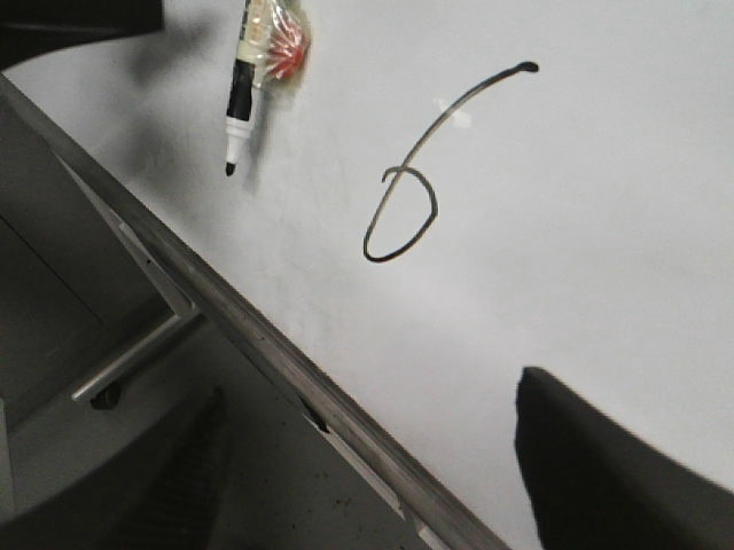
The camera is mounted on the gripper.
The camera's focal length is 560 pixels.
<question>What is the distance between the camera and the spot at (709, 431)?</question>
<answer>~18.4 centimetres.</answer>
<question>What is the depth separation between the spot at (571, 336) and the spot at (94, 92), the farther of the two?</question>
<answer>~23.2 centimetres.</answer>
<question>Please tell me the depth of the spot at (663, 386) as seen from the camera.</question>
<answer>~19.1 centimetres.</answer>
